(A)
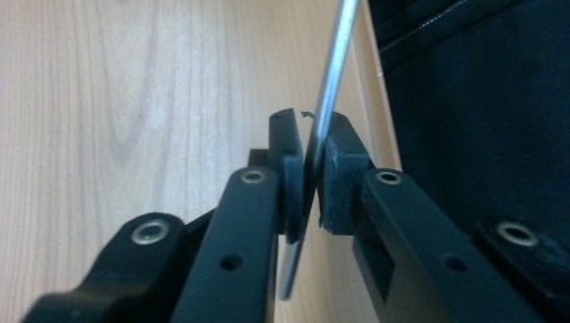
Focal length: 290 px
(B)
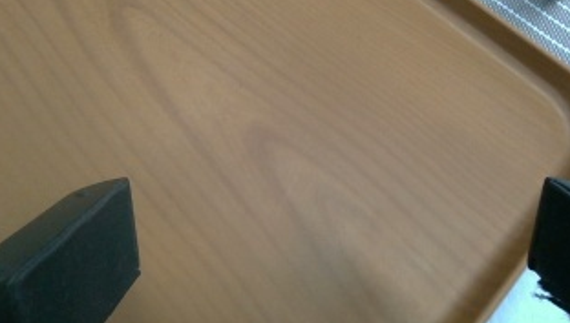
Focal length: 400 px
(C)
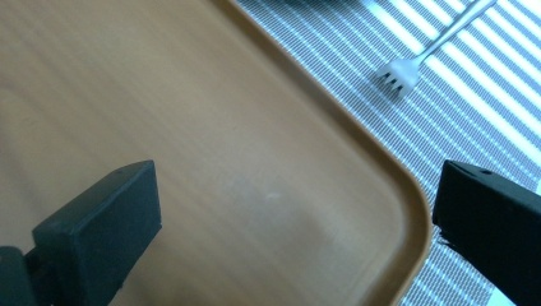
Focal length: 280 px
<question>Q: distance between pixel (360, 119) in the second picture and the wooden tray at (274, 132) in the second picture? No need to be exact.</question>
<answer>4 cm</answer>
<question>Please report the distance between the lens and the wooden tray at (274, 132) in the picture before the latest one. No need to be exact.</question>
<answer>17 cm</answer>
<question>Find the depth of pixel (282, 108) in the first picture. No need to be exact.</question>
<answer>16 cm</answer>
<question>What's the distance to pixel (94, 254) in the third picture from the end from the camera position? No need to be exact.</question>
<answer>15 cm</answer>
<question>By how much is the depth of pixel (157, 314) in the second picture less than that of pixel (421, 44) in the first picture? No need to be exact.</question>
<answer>2 cm</answer>
